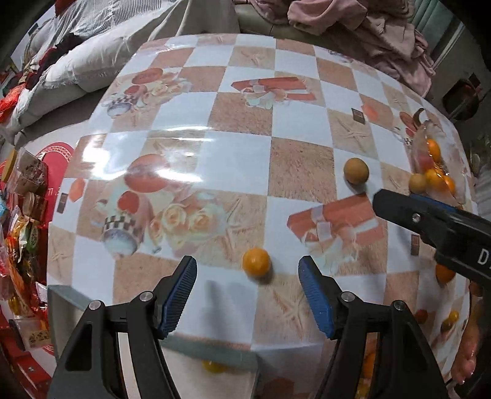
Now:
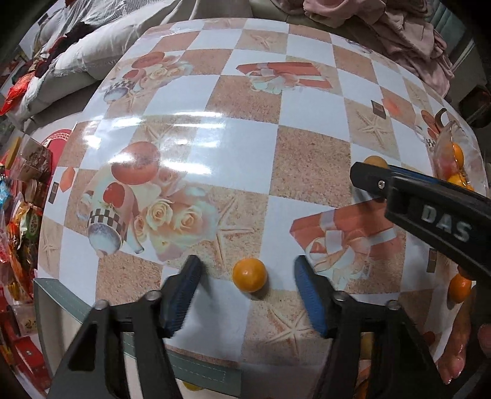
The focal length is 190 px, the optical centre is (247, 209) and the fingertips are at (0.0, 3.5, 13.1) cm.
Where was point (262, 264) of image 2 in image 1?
[266, 253]
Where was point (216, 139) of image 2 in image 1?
[219, 150]
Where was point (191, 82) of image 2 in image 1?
[192, 98]
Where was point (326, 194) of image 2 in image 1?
[315, 193]
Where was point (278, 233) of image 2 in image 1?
[277, 226]
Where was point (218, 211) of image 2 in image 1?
[226, 211]
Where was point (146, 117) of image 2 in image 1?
[153, 131]
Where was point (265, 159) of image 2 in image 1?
[262, 166]
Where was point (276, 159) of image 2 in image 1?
[272, 166]
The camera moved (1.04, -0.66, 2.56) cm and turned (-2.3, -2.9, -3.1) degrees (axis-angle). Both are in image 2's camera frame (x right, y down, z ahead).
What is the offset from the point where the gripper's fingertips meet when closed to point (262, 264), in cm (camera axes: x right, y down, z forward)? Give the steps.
Match in image 1: (266, 253)
Lens distortion: too large to triangulate
Estimated depth ~ 11.1 cm
Right of the camera = (x - centre x) * depth / focal length = (262 - 247) * 11.1 / 190 = 0.9 cm
Down from the camera = (y - centre y) * depth / focal length = (264 - 209) * 11.1 / 190 = 3.2 cm
From the fingertips = (right, down, depth) - fingertips = (0.9, 3.2, 11.1) - (0.0, 3.5, 13.1) = (0.9, -0.3, -2.0) cm
Between the fingers? yes
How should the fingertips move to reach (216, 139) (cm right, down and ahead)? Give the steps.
Match in image 1: (219, 150)
Lens distortion: small
With the camera's turn undone = (219, 150) rotated by (2.3, 2.9, 3.1) degrees = (232, 141)
Disparity in x = 232 - 216 = 16 px
Pixels from centre = 232 - 247 = -15 px
Depth = (focal length * move right - pixels from centre * move ahead) / disparity = (190 * 1.04 - (-15) * 2.56) / 16 = (197.6 - (-38.4)) / 16 = 236 / 16 = 14.8 cm
Right of the camera ~ -2.5 cm
Down from the camera ~ -5.8 cm
From the fingertips = (right, down, depth) - fingertips = (-2.5, -5.8, 14.8) - (0.0, 3.5, 13.1) = (-2.5, -9.3, 1.7) cm
Between the fingers? no
